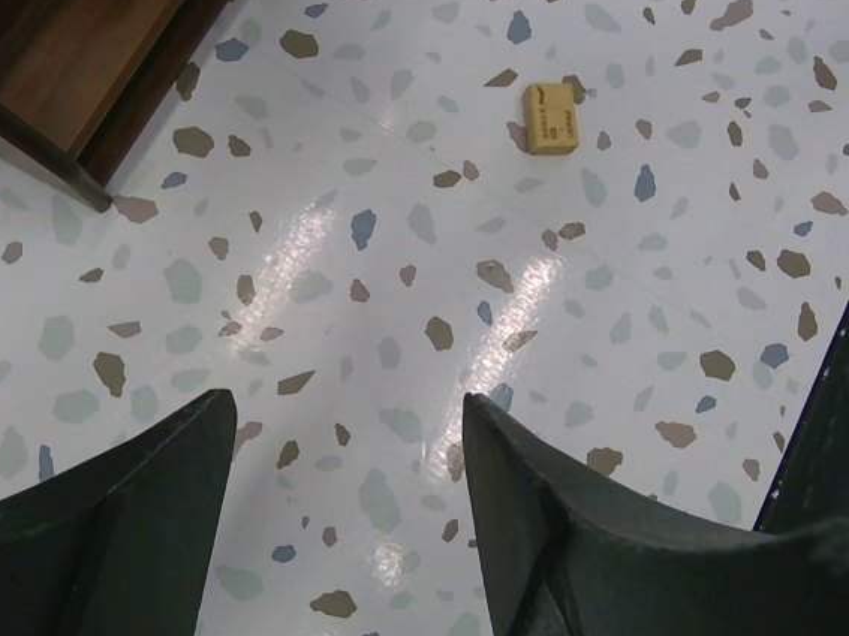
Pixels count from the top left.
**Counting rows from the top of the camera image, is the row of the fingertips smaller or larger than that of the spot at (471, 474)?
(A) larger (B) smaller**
B

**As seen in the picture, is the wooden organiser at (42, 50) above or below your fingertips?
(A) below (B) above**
B

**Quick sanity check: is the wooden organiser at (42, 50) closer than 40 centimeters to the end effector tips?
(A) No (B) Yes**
B

